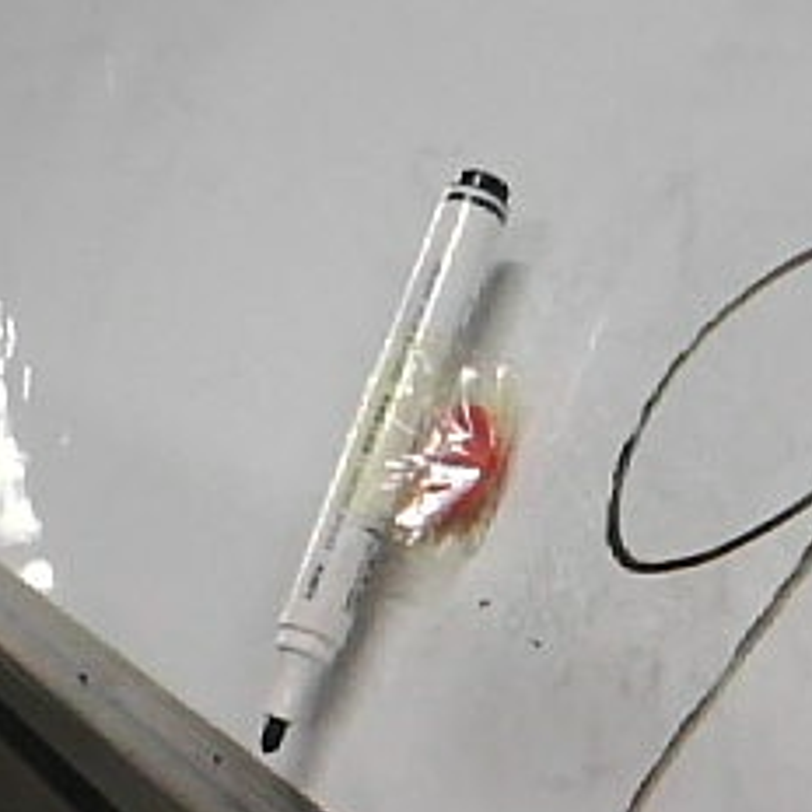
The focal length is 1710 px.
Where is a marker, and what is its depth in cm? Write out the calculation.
Pixel: (449, 274)
Endpoints: (263, 745), (491, 176)
Size in pixels = √((491 - 263)² + (745 - 176)²) = 613 px
True size ≈ 13.4 cm
Depth = focal length × true size / size in pixels = 1710 × 13.4 / 613 = 37.4 cm
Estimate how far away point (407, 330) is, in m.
0.376
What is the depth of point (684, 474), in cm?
33.5
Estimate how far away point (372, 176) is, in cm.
44.9
